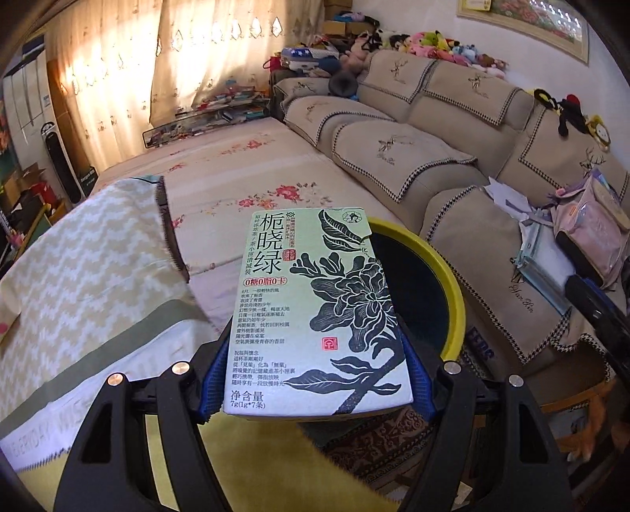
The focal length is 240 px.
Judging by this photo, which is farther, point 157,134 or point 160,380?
point 157,134

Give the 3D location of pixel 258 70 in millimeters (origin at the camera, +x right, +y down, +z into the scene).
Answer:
(-576, -1988, 1925)

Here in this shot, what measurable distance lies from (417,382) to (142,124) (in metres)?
2.792

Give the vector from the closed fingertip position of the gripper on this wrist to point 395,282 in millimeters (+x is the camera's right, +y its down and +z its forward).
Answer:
(115, -2, 195)

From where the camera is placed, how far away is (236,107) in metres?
1.884

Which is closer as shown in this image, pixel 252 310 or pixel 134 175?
pixel 252 310

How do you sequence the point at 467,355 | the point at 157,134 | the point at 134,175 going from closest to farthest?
the point at 467,355, the point at 134,175, the point at 157,134

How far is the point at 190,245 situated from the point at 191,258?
0.075 m

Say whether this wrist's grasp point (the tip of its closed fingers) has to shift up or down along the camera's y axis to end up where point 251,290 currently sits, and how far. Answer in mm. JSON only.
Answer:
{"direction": "up", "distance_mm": 21}

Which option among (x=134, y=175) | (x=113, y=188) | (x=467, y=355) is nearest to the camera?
(x=113, y=188)

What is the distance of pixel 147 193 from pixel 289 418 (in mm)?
357

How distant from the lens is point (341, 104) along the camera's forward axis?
1380 mm

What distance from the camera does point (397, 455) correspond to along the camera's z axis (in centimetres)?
57.6

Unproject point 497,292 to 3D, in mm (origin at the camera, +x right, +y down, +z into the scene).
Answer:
(579, 103, 593)

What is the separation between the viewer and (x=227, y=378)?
3.14 inches

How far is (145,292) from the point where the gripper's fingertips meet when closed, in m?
0.151

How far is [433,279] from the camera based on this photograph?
269 mm

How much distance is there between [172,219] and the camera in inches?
40.19

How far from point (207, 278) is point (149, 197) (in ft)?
1.826

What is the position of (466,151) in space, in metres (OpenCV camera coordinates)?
(0.832, -0.590, 1.027)

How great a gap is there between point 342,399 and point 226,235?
3.141 ft

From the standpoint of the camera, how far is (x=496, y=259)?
1.965ft

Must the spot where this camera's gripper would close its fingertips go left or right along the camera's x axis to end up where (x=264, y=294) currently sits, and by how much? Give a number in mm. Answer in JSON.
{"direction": "left", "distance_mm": 21}

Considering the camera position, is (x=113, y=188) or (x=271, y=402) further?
(x=113, y=188)

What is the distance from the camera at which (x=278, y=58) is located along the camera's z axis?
5.715ft

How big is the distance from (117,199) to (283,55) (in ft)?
7.313

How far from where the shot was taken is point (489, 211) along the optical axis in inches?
25.86
